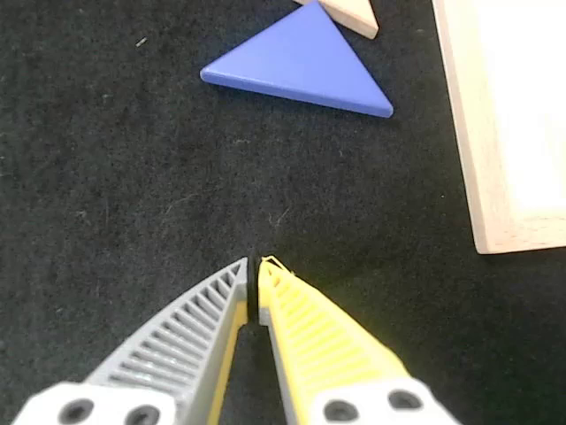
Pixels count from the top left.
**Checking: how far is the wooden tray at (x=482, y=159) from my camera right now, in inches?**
5.3 in

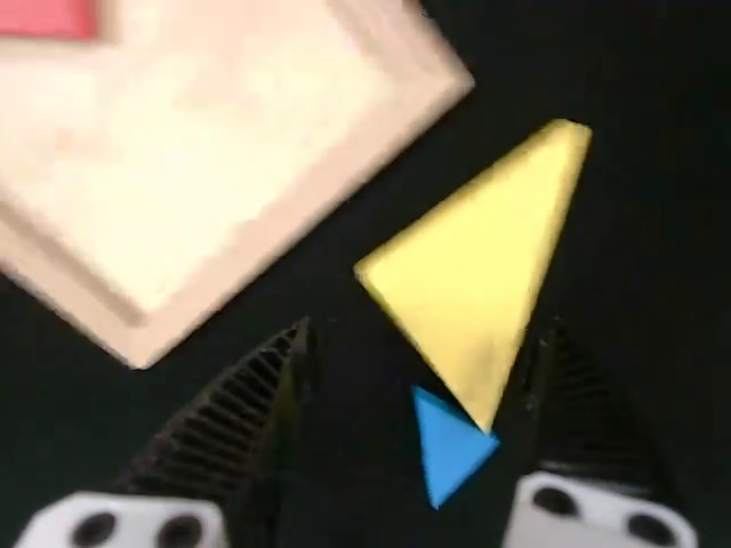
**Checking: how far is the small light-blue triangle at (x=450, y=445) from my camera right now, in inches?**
6.8 in

